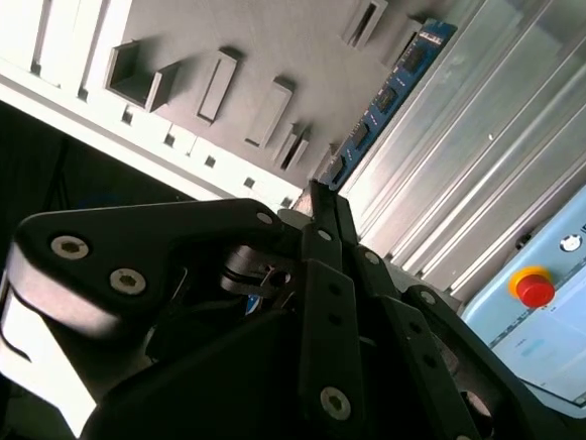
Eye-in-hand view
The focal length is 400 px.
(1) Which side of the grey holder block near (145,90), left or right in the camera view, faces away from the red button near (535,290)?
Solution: Left
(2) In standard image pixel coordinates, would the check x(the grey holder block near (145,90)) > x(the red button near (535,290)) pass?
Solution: No
